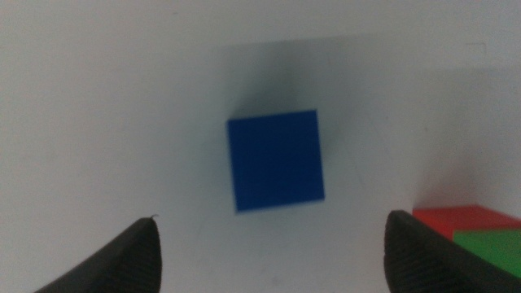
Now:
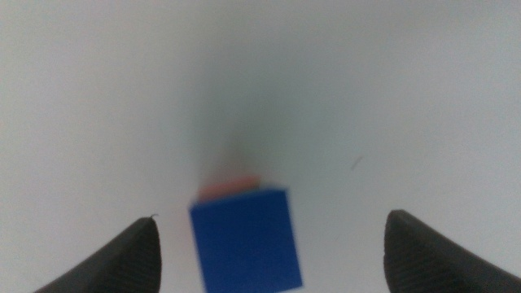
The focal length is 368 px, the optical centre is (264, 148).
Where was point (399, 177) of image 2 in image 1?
out of view
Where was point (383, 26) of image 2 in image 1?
out of view
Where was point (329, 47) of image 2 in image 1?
out of view
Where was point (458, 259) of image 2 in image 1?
on the gripper
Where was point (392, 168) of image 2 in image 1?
out of view
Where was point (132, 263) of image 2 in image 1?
on the gripper
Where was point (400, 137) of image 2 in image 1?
out of view
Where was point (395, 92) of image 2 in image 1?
out of view
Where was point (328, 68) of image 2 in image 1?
out of view
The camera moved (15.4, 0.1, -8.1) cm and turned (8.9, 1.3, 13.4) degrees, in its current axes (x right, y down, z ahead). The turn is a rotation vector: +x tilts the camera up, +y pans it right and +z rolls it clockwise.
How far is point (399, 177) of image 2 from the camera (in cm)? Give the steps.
Match in image 1: out of view, so can't triangulate
Depth ~ 35.0 cm
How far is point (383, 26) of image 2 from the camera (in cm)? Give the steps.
Match in image 1: out of view, so can't triangulate
Depth ~ 35.7 cm
